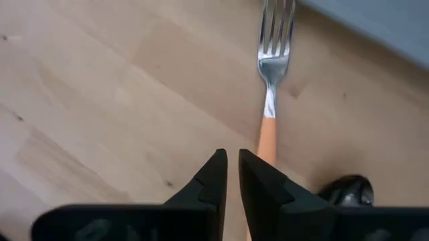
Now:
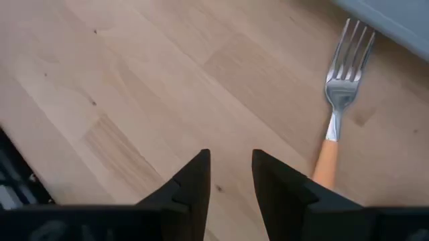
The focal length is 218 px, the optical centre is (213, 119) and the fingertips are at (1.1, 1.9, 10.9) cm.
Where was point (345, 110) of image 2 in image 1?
[279, 84]
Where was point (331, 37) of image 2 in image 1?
[255, 11]
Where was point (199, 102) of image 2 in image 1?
[134, 99]
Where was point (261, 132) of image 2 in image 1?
[201, 120]
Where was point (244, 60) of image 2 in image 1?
[173, 47]
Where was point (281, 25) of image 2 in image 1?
[205, 4]
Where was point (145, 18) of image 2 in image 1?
[60, 15]
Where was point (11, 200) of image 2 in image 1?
out of view
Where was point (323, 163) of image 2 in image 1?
[265, 141]
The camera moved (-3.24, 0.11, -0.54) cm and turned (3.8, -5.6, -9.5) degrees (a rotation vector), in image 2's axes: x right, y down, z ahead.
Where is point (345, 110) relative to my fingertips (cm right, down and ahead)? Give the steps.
Match in image 1: (279, 84)
Lens distortion: small
Corrected for the turn = (279, 84) rotated by (-3.8, 5.6, 9.5) degrees = (306, 111)
Shift in x = 306 - 345 = -39 px
Pixels from centre = 306 - 213 = 93 px
Depth = (focal length * move right - pixels from centre * move ahead) / shift = (218 * (-3.24) - 93 * (-0.54)) / (-39) = (-706.32 - (-50.22)) / (-39) = -656.1 / (-39) = 16.8 cm
Right of the camera = (x - centre x) * depth / focal length = (345 - 213) * 16.8 / 218 = 10.2 cm
Down from the camera = (y - centre y) * depth / focal length = (110 - 119) * 16.8 / 218 = -0.7 cm
From the fingertips = (right, down, depth) - fingertips = (10.2, -0.7, 16.8) - (1.1, 1.9, 10.9) = (9.1, -2.6, 5.9) cm
Is that point where the fingertips would close? no
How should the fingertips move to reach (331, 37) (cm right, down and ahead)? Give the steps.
Match in image 1: (255, 11)
Lens distortion: small
Corrected for the turn = (255, 11) rotated by (-3.8, 5.6, 9.5) degrees = (292, 36)
Shift in x = 292 - 331 = -39 px
Pixels from centre = 292 - 213 = 79 px
Depth = (focal length * move right - pixels from centre * move ahead) / shift = (218 * (-3.24) - 79 * (-0.54)) / (-39) = (-706.32 - (-42.66)) / (-39) = -663.66 / (-39) = 17.0 cm
Right of the camera = (x - centre x) * depth / focal length = (331 - 213) * 17.0 / 218 = 9.2 cm
Down from the camera = (y - centre y) * depth / focal length = (37 - 119) * 17.0 / 218 = -6.4 cm
From the fingertips = (right, down, depth) - fingertips = (9.2, -6.4, 17.0) - (1.1, 1.9, 10.9) = (8.1, -8.3, 6.1) cm
Is that point where the fingertips would close? no
